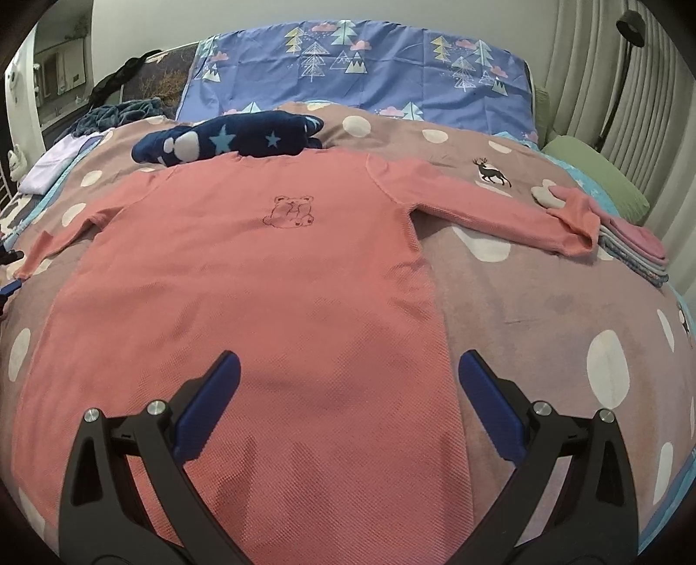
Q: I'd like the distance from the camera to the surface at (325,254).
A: Approximately 21.5 centimeters.
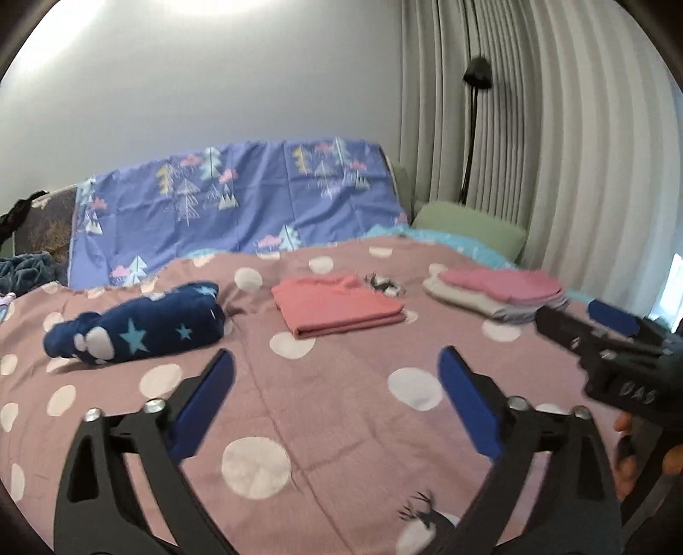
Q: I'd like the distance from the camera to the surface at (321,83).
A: Approximately 111.3 centimeters.
